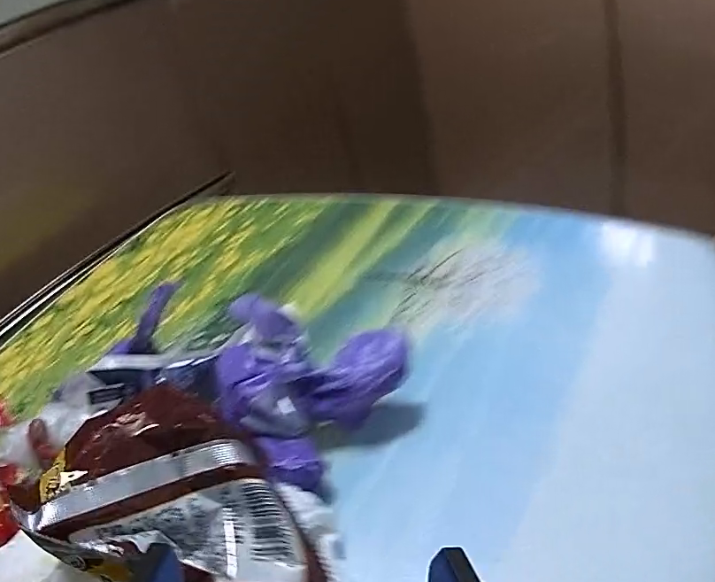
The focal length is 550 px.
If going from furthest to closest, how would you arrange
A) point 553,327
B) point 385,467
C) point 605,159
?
1. point 605,159
2. point 553,327
3. point 385,467

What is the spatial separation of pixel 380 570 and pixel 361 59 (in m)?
1.01

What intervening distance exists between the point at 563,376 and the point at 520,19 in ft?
3.16

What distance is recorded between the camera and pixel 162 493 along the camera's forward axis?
17.7 centimetres

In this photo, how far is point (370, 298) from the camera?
0.38 meters

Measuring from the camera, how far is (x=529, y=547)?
0.20 meters

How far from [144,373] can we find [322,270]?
0.606ft

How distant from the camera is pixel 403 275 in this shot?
0.40 metres

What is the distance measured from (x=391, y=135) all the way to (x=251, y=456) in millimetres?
1052

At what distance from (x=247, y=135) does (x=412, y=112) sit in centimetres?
49.4

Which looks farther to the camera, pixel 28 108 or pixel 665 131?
pixel 665 131

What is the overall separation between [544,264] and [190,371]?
250 millimetres

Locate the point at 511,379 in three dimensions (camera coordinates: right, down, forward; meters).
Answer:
(0.083, 0.045, 0.285)

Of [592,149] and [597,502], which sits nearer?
[597,502]

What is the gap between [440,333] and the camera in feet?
1.08

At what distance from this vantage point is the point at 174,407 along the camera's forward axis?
201 millimetres

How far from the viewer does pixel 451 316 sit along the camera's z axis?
0.34 m

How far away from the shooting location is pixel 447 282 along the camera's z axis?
0.38m

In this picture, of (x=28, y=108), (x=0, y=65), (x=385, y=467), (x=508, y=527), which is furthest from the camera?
(x=28, y=108)

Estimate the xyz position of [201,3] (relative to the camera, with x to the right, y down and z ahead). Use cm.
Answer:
(-21.4, -44.6, 72.0)

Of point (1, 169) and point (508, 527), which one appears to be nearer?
point (508, 527)

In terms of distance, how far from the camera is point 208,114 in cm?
77.5

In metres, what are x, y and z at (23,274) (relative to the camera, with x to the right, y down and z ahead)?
(-0.403, -0.040, 0.582)
